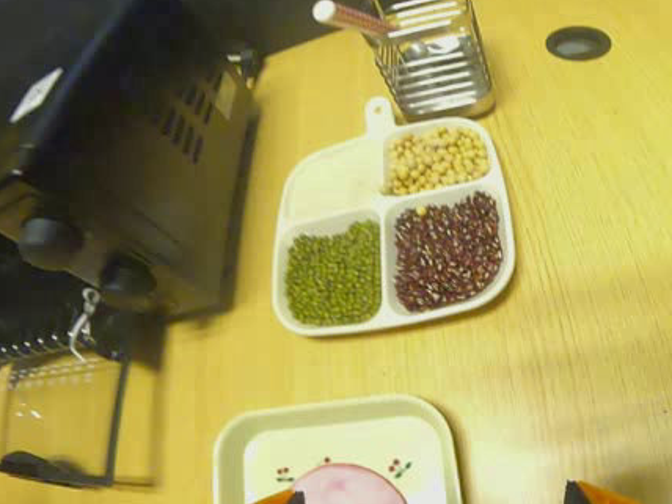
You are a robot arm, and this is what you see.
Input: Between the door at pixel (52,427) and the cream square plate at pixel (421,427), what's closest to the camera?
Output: The cream square plate.
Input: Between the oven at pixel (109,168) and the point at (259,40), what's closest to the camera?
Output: The oven at pixel (109,168).
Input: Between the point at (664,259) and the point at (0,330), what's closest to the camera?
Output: The point at (664,259).
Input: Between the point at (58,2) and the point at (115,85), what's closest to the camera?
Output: The point at (115,85).
